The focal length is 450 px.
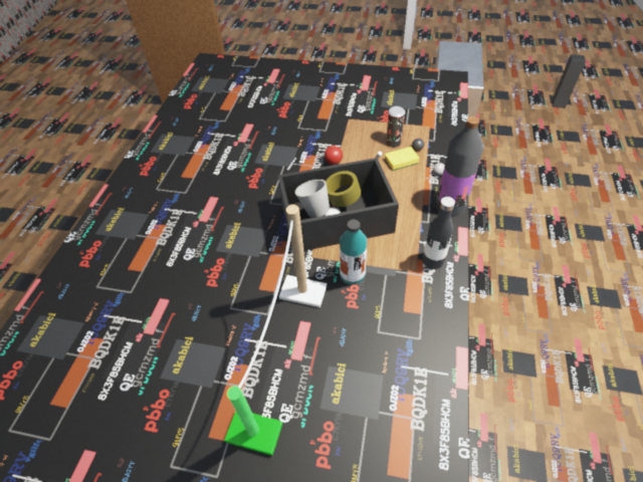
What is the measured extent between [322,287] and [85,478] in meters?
0.660

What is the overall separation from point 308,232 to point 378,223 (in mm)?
197

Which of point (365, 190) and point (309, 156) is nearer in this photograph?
point (365, 190)

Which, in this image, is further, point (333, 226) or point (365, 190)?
point (365, 190)

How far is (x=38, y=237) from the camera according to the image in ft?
7.878

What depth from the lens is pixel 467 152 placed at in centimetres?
116.3

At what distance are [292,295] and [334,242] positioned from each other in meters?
0.208

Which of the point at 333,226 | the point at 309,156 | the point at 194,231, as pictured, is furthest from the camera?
the point at 309,156

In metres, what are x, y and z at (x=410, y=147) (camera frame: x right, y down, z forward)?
(0.297, -0.314, 1.513)

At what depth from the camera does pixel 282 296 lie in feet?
3.853

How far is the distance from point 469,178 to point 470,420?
100.0 cm

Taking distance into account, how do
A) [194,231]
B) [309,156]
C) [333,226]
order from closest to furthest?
[333,226] → [194,231] → [309,156]

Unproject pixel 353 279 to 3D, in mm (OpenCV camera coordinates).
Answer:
(83, 102, 1188)

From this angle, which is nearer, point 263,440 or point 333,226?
point 263,440

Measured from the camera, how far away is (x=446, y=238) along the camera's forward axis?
1.130 metres

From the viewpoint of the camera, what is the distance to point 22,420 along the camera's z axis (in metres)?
1.011

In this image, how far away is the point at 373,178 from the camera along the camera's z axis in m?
1.393

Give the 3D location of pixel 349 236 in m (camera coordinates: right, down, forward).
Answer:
(0.066, -0.011, 1.084)

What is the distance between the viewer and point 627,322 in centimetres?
195.6

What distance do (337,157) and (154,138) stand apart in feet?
2.253

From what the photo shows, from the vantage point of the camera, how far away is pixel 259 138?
1618mm

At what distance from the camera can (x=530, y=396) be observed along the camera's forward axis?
69.79 inches

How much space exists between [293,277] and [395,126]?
631 millimetres
